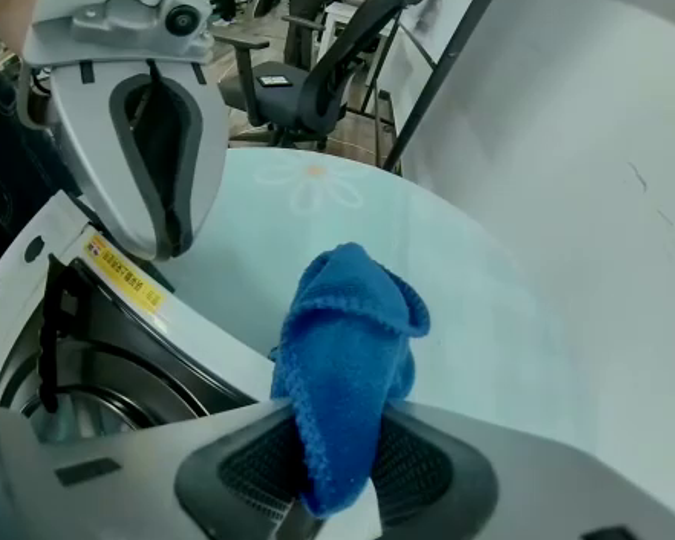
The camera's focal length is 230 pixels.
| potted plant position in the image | potted plant not visible |
| nearer of the surface at [394, 109] and the surface at [453, 297] | the surface at [453, 297] |
| pixel of the cloth | [345, 338] |
| camera depth of the surface at [395, 395] | 92 mm |
